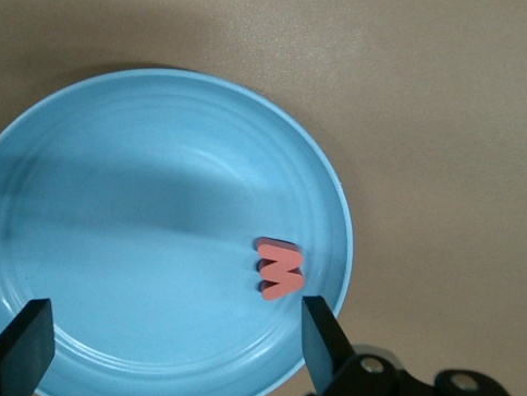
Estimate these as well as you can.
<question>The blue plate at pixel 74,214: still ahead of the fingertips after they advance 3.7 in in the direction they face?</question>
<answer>No</answer>
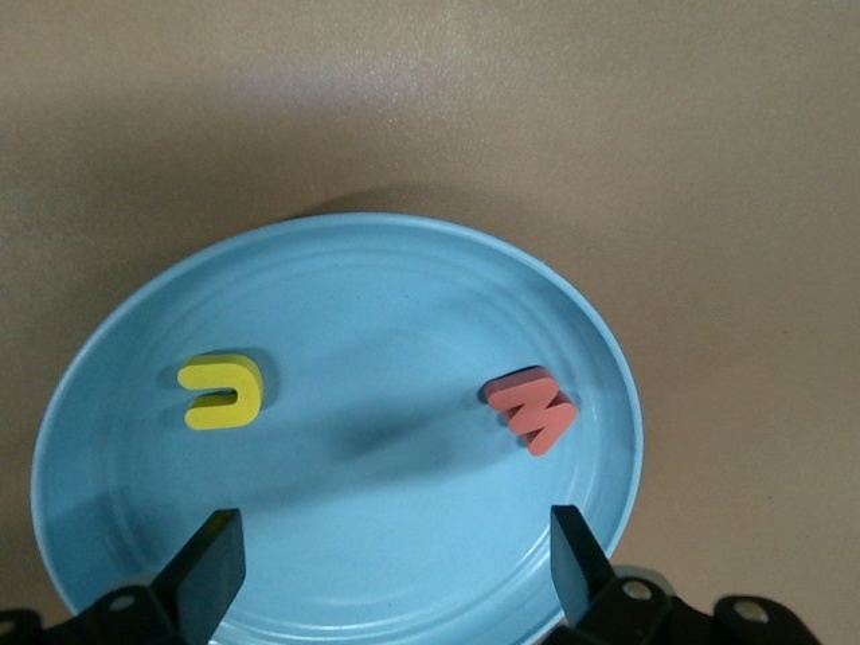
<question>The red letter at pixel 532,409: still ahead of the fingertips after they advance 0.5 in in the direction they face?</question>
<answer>Yes</answer>
